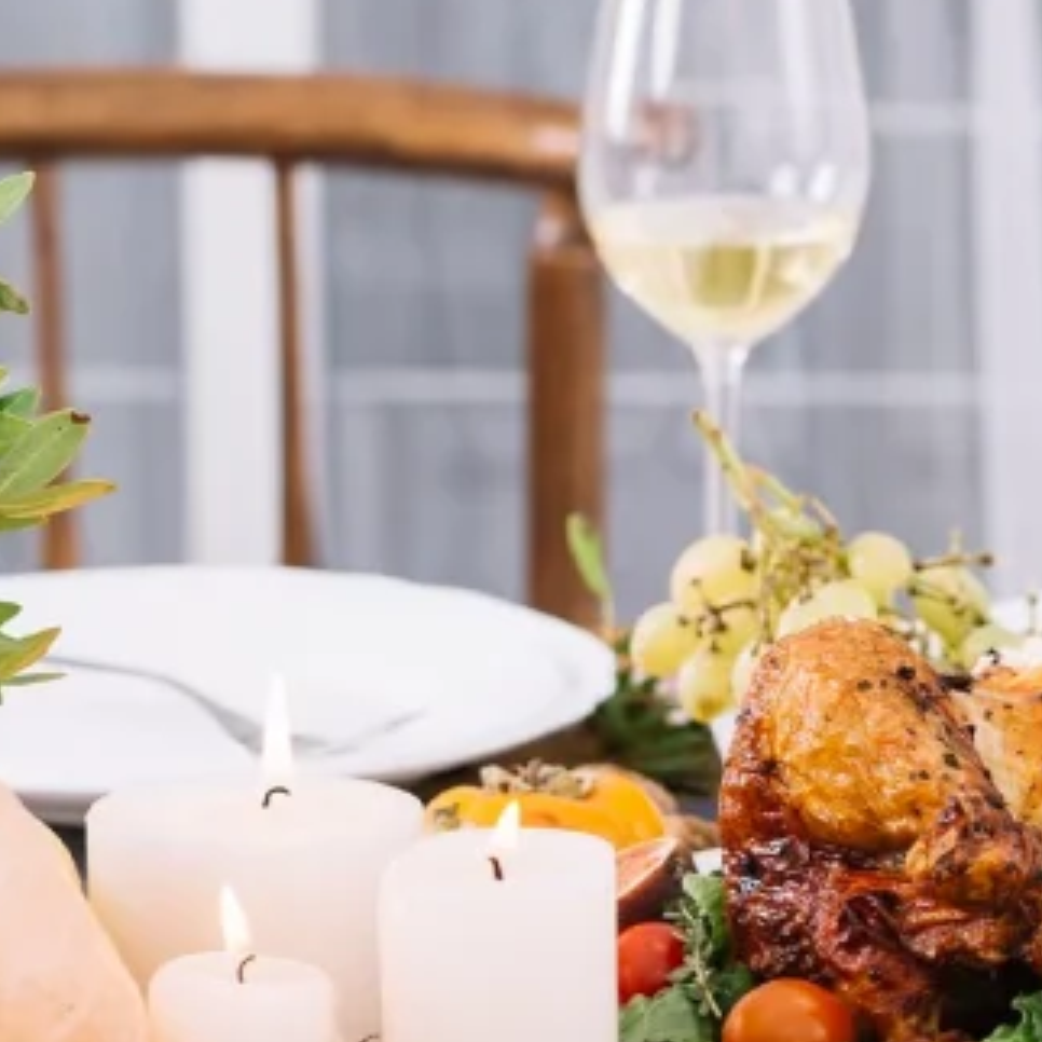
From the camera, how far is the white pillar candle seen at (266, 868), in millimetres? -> 1420 mm
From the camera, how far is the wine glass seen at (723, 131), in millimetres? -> 1836 mm
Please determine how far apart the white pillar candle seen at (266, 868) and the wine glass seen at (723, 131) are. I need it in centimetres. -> 47.9 cm
